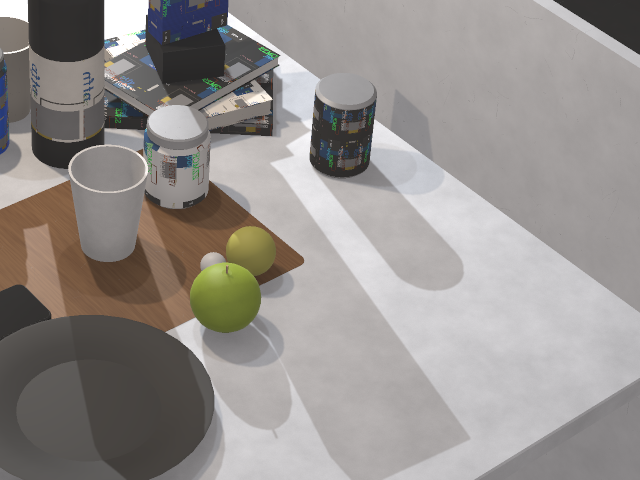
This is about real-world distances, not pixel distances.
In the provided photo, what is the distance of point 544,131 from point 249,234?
0.43 m

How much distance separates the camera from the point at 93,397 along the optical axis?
2013 millimetres

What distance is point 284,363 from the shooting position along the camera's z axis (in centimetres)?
208.0

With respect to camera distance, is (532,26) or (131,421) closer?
(131,421)

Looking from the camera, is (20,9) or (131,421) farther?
(20,9)

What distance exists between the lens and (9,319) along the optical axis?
6.855ft

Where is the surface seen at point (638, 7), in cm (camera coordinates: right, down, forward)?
(69.5, -50.7, 420.4)

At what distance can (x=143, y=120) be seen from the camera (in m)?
2.38

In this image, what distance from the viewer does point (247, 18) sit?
109.13 inches

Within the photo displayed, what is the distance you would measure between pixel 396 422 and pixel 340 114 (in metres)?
0.43

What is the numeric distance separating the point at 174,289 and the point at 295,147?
0.31 metres

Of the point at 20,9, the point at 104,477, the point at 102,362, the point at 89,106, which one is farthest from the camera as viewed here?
the point at 20,9

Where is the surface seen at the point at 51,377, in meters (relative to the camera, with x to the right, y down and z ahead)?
(-0.283, 0.145, 2.031)

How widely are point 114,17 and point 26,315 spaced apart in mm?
611

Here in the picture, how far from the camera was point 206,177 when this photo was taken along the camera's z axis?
226.3cm

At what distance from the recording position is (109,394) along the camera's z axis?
2.02 metres

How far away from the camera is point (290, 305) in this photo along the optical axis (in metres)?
2.15

